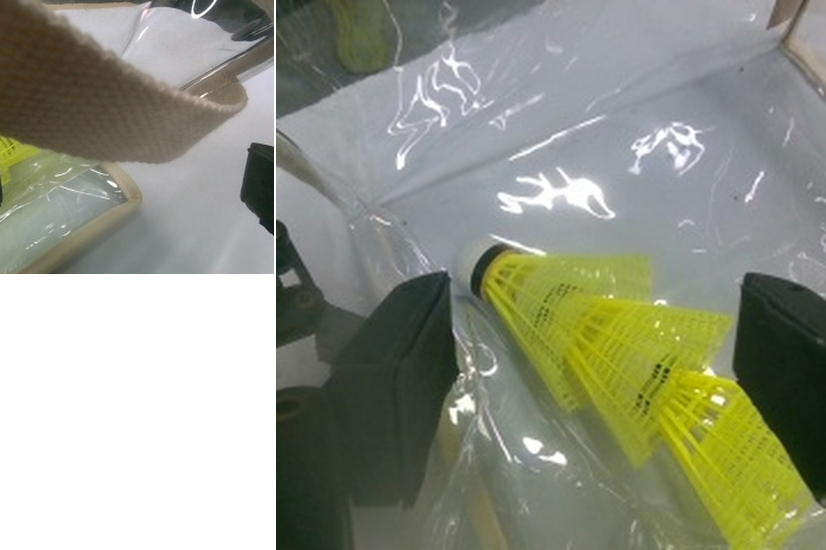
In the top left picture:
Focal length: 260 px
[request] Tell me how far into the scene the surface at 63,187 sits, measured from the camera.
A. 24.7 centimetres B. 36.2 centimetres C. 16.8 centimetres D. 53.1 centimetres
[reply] C
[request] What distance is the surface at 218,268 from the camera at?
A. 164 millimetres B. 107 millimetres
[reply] A
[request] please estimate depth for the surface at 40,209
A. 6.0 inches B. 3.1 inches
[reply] A
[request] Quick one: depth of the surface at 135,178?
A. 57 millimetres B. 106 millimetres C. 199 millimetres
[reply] C
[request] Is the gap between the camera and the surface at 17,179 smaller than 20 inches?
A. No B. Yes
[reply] B
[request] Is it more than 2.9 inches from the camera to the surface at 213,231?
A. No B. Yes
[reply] B
